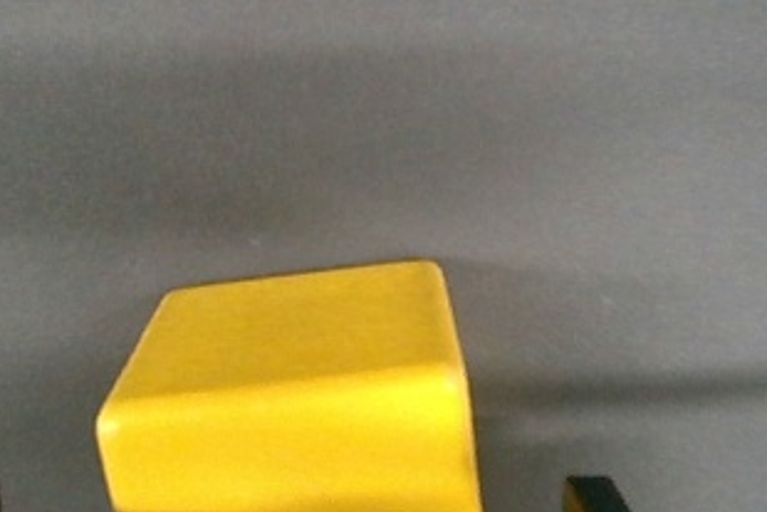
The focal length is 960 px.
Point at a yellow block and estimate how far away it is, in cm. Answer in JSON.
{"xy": [283, 416], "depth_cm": 12.7}
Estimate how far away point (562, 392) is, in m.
0.179
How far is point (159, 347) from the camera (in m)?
0.148
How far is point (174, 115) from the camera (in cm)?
17.0
